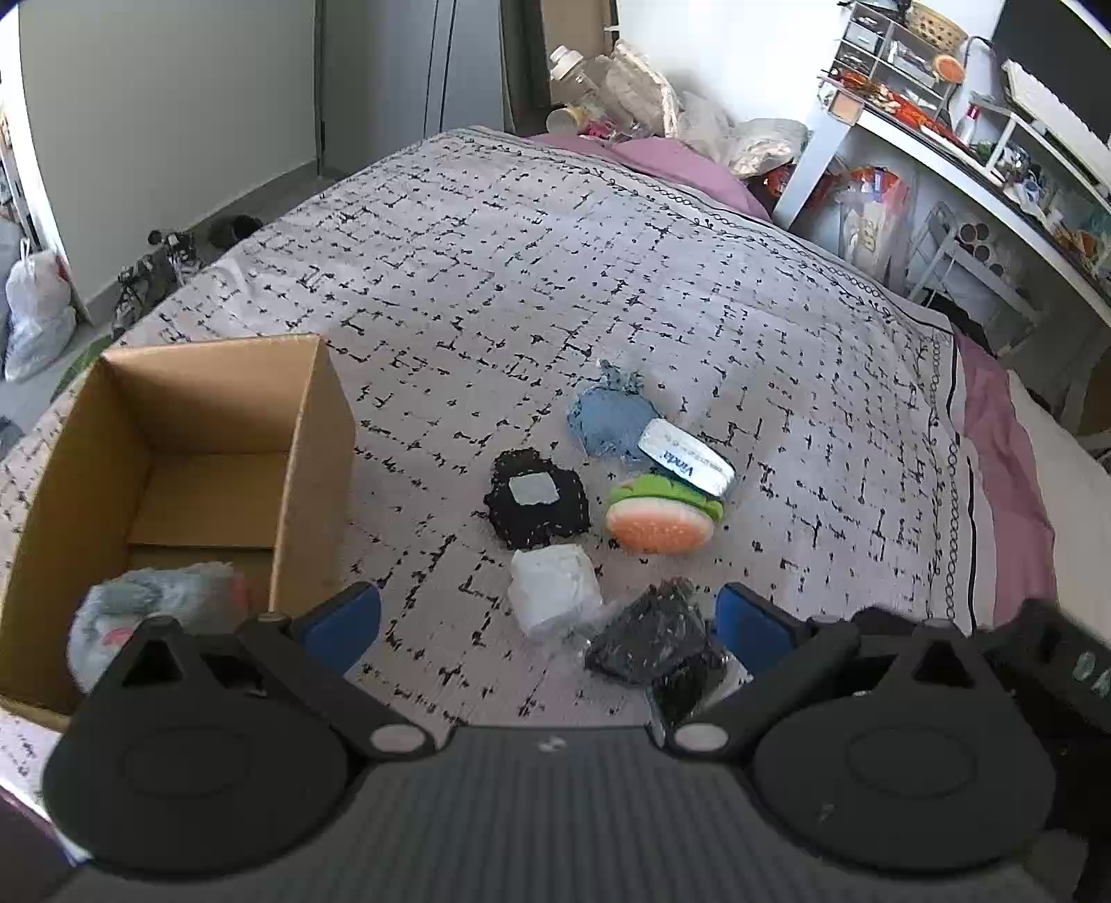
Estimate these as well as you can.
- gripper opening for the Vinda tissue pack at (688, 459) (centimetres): 2.2
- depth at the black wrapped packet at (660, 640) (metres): 0.226
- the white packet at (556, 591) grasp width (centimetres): 4.6
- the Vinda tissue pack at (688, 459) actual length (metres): 0.054
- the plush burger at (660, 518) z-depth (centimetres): 26.1
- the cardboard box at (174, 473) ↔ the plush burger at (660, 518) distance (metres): 0.303
